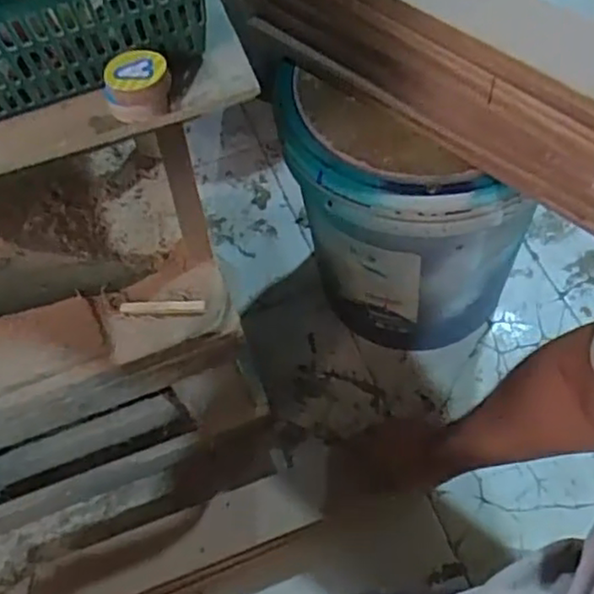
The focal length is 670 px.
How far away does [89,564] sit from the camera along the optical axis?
2.511 ft

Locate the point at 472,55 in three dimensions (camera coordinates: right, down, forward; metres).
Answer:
(0.137, -0.187, 0.508)

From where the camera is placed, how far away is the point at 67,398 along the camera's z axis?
2.025 ft

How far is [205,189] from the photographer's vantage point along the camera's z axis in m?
1.108

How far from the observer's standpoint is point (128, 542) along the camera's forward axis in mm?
780

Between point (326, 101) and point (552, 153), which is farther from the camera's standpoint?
point (326, 101)

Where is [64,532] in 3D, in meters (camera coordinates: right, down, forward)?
(-0.290, 0.296, 0.872)

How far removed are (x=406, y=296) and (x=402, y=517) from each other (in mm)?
271

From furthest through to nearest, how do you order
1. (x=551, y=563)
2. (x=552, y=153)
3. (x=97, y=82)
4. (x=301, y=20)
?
(x=301, y=20)
(x=552, y=153)
(x=551, y=563)
(x=97, y=82)

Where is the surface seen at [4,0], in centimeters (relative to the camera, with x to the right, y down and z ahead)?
(-12.5, -12.8, 29.3)

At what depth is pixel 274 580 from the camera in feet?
2.666

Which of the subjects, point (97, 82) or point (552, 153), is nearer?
point (97, 82)

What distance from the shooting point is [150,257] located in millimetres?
623

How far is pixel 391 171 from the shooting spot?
614mm

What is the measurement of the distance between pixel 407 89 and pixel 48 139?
35.3 centimetres

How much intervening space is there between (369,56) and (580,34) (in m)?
0.860

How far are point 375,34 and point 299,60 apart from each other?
13.4 centimetres

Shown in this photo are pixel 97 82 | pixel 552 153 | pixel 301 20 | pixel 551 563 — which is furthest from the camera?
pixel 301 20

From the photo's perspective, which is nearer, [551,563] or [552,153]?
[551,563]

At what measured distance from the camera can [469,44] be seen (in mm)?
502

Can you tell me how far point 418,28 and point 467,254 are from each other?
26.2cm

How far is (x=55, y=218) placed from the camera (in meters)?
0.582

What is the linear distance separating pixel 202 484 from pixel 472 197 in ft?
1.703
